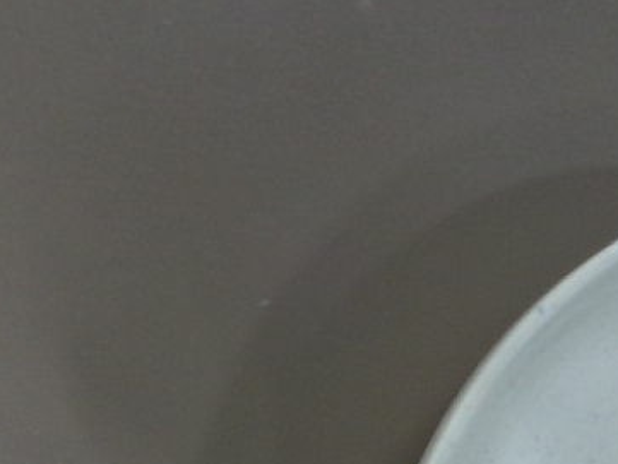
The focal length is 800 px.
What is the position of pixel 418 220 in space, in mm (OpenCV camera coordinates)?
(22, -2, 163)

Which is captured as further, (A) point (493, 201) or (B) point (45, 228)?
(A) point (493, 201)

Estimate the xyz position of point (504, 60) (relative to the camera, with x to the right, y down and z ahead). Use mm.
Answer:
(41, -36, 170)

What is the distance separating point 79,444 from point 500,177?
0.100 metres

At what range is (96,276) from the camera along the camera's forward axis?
0.143 m

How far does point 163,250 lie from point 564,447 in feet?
0.302

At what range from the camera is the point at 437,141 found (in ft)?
0.540

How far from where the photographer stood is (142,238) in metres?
0.146

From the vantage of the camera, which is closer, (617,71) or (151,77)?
(151,77)

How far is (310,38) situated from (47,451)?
3.58 inches

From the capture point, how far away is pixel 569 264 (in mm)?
174

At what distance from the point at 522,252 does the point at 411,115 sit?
3.8cm

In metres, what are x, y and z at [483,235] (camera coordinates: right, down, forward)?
(0.037, 0.001, 0.168)

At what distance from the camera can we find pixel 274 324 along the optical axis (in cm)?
15.3

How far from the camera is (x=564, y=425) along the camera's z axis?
0.164 metres

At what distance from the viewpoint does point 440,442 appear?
0.159 metres

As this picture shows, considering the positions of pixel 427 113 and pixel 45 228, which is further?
pixel 427 113

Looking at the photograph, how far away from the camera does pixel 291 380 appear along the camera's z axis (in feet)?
0.505

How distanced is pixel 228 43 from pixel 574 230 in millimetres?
84

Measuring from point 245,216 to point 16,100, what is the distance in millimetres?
45

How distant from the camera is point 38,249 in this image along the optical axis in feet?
0.460
